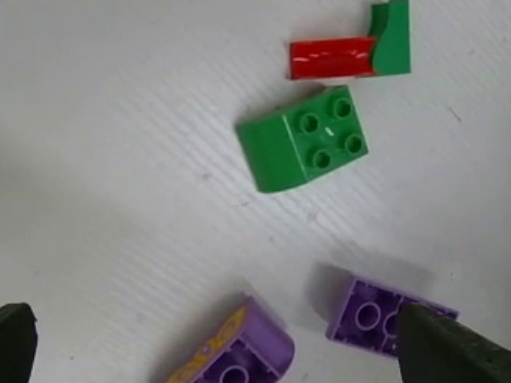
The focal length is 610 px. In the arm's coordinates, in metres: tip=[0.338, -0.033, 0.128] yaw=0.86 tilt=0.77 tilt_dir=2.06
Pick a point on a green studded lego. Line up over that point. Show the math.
Green studded lego: at (309, 139)
Going straight down, the gripper lands at: (131, 241)
Gap right in the picture ≈ 0.073 m
Gap up in the picture ≈ 0.041 m
Picture right, in the arm's axes = (cos(yaw), sin(yaw)) = (cos(0.86), sin(0.86)) = (0.652, 0.758)
Picture up, in the arm's axes = (-sin(yaw), cos(yaw)) = (-0.758, 0.652)
Move = gap right · picture right + gap up · picture up = 0.073 · (0.652, 0.758) + 0.041 · (-0.758, 0.652) = (0.017, 0.082) m
Goal = tip + move = (0.338, -0.033) + (0.017, 0.082) = (0.355, 0.049) m
Distance to move = √(0.017² + 0.082²) = 0.084 m
Lined up before moving (within 0.02 m)? 0.084 ≥ 0.02, so no
